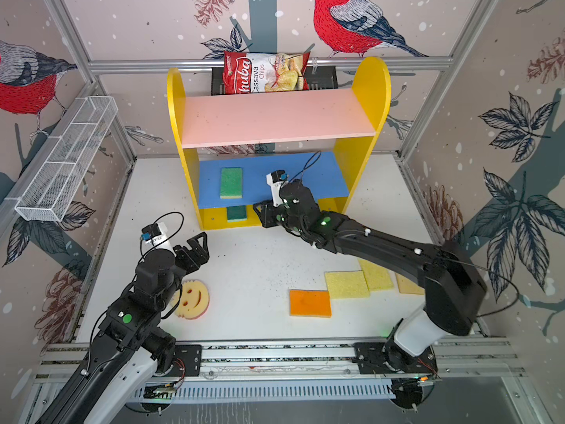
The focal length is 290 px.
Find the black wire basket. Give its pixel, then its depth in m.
(320, 76), 0.950 m
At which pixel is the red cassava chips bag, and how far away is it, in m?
(244, 73), 0.883 m
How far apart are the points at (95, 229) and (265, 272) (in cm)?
62.9
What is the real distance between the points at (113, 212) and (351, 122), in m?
0.923
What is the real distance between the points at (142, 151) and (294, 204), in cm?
86.5
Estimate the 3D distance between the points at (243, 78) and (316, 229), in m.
0.535
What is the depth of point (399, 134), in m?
1.205
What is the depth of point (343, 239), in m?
0.572
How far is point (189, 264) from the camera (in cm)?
65.5
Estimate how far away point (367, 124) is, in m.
0.746
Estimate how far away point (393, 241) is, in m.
0.523
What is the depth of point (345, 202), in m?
0.958
